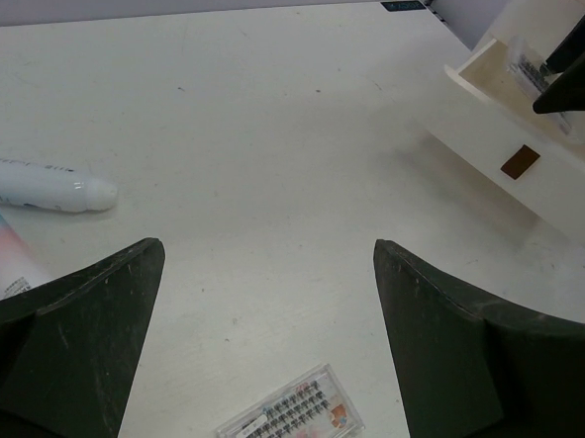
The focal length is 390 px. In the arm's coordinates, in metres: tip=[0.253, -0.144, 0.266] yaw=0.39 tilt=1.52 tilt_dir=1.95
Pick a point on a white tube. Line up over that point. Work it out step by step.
White tube: at (7, 181)
Where the gripper would land: (211, 383)
Offset right in the picture ≈ -0.217 m
Offset up in the picture ≈ 0.162 m
Picture right, in the arm's axes = (cos(yaw), sin(yaw)) = (cos(0.39), sin(0.39)) = (0.925, 0.380)
Picture up, in the arm's axes = (-sin(yaw), cos(yaw)) = (-0.380, 0.925)
Move = offset right × picture right + offset up × picture up = -0.217 × (0.925, 0.380) + 0.162 × (-0.380, 0.925) = (-0.262, 0.067) m
New position = tip + move = (0.253, -0.144) + (-0.262, 0.067) = (-0.009, -0.077) m
Length of the move = √((-0.262)² + 0.067²) = 0.270 m
Lined up before moving (within 0.02 m)? 0.270 ≥ 0.02, so no
